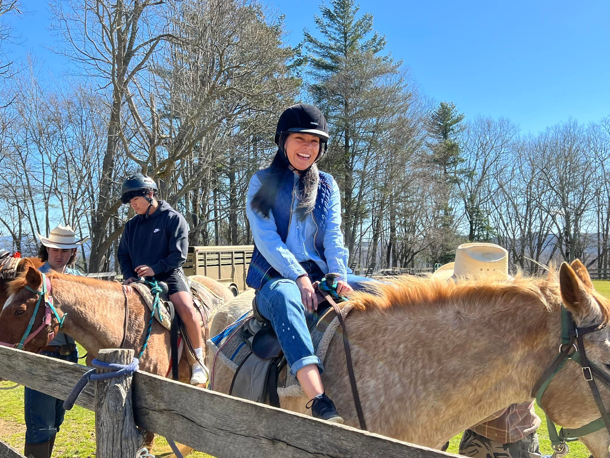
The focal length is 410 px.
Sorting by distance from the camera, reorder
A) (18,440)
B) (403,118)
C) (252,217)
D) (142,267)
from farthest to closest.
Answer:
(403,118) > (18,440) > (142,267) > (252,217)

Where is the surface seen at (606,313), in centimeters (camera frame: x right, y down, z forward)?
(127, 36, 174)

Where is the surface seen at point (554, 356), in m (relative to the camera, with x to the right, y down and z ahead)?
(1.08, 0.55, 1.79)

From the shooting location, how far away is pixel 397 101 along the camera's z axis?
25141 millimetres

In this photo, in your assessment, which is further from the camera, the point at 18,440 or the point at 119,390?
the point at 18,440

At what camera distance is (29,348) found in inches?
131

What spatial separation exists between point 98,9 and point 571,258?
37.9m

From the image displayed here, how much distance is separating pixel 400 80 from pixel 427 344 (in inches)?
1018

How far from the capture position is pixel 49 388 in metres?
2.06

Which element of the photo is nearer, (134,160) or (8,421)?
(8,421)

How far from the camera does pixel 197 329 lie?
416cm

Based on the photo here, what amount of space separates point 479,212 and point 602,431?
3399 centimetres

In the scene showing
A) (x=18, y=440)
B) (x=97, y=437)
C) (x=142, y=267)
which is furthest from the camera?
(x=18, y=440)

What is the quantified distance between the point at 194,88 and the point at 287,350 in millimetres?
12875

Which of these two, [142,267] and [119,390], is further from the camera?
[142,267]

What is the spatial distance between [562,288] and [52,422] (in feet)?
12.8

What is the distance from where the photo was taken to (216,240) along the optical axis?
27.6m

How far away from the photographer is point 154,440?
4.99 m

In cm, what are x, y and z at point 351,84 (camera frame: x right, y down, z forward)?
(281, -869, 2488)

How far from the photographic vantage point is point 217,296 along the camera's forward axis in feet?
18.5

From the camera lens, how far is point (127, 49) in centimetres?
1379

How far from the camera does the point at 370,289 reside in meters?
2.33

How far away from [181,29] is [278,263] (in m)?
13.2
